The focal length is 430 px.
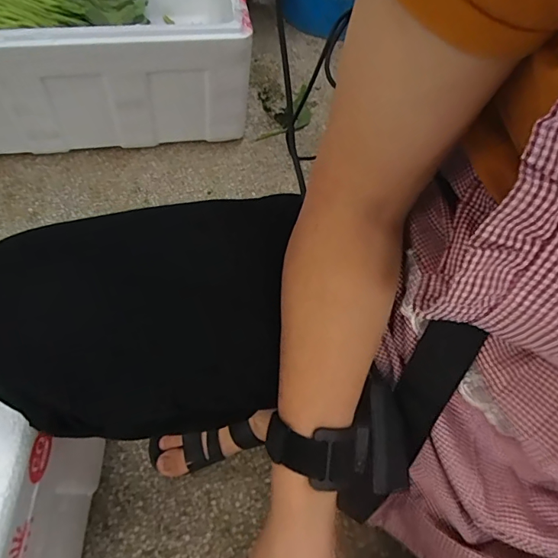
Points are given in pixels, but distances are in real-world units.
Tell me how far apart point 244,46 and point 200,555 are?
68.3 cm

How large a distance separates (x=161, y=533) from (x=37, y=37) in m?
0.687

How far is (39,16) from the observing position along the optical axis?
73.6cm

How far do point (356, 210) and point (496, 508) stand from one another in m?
0.238

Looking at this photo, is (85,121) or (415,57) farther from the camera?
(85,121)

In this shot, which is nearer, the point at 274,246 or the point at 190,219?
the point at 190,219

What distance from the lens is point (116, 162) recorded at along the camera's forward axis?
772 millimetres

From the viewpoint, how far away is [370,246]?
0.276 m

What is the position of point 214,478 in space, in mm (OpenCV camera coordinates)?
(-84, 245, 569)

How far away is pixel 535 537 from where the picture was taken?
13.12 inches

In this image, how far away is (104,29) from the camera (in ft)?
1.903

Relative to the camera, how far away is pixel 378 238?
0.915 ft

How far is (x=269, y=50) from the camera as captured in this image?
95.7 centimetres

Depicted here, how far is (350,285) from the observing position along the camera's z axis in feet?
0.892

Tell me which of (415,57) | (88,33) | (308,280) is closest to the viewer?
(415,57)

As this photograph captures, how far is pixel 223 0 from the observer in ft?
3.056

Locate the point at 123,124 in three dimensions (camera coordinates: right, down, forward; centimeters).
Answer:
(-27.9, -27.7, 72.0)

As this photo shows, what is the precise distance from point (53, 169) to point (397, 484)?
744mm

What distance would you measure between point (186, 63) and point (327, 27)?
52.4 centimetres

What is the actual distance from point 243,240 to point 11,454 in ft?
0.775

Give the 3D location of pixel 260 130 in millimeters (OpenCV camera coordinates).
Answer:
(-37, -303, 846)

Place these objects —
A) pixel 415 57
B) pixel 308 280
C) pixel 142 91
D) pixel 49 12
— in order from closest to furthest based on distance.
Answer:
pixel 415 57, pixel 308 280, pixel 142 91, pixel 49 12

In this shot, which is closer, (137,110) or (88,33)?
(88,33)
